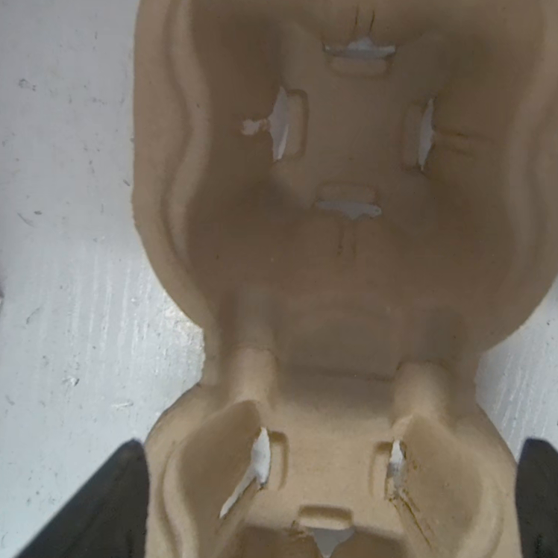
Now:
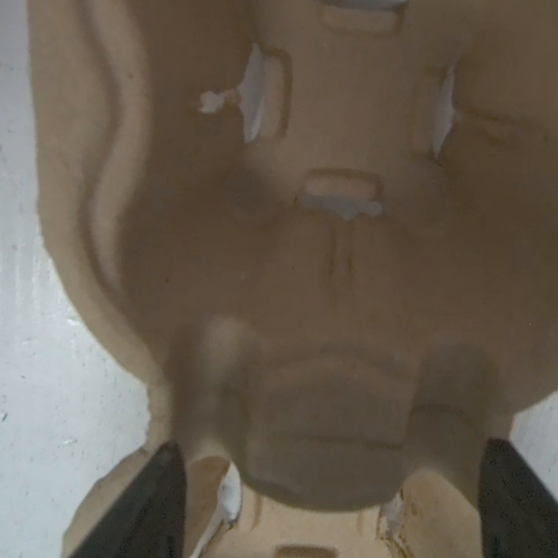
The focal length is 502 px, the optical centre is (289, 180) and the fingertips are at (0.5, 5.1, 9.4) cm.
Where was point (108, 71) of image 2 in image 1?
[184, 103]
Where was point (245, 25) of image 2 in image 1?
[274, 72]
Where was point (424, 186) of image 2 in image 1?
[413, 191]
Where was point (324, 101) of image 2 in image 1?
[335, 125]
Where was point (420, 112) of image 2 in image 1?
[407, 134]
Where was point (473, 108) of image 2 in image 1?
[445, 129]
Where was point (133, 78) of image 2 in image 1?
[199, 108]
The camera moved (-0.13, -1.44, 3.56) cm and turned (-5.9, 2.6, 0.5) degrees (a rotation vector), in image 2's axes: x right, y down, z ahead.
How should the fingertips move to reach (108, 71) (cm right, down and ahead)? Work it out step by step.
Match in image 1: (184, 103)
Lens distortion: small
Without the rotation = (184, 103) rotated by (5.9, -2.6, -0.5) degrees = (156, 49)
Parallax in x = 156 - 108 = 48 px
Pixels from centre = 156 - 289 = -133 px
Depth = (focal length * move right - pixels from centre * move ahead) / parallax = (502 * (-0.13) - (-133) * 3.56) / 48 = (-65.26 - (-473.48)) / 48 = 408.22 / 48 = 8.5 cm
Right of the camera = (x - centre x) * depth / focal length = (108 - 289) * 8.5 / 502 = -3.1 cm
Down from the camera = (y - centre y) * depth / focal length = (71 - 180) * 8.5 / 502 = -1.8 cm
Offset = (right, down, depth) - fingertips = (-3.1, -1.8, 8.5) - (0.5, 5.1, 9.4) = (-3.6, -6.9, -0.9) cm
Between the fingers? no
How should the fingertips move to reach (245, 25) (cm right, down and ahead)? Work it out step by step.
Match in image 1: (274, 72)
Lens distortion: small
Without the rotation = (274, 72) rotated by (5.9, -2.6, -0.5) degrees = (249, 16)
Parallax in y = 16 - 25 = -9 px, too small to triangulate
Estimated depth ≈ 10.7 cm
Right of the camera ≈ -0.9 cm
Down from the camera ≈ -3.1 cm
Offset = (right, down, depth) - fingertips = (-0.9, -3.1, 10.7) - (0.5, 5.1, 9.4) = (-1.4, -8.2, 1.3) cm
Between the fingers? no
